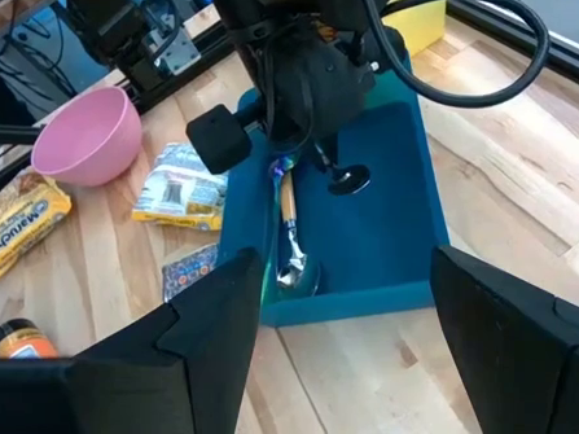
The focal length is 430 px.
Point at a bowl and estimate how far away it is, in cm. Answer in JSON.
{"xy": [102, 147], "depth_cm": 50.9}
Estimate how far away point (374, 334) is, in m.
0.34
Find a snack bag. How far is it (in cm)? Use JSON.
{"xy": [180, 201], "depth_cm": 44.4}
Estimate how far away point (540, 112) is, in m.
0.39
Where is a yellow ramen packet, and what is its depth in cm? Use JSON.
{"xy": [30, 205], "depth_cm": 54.8}
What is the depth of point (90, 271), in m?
0.49
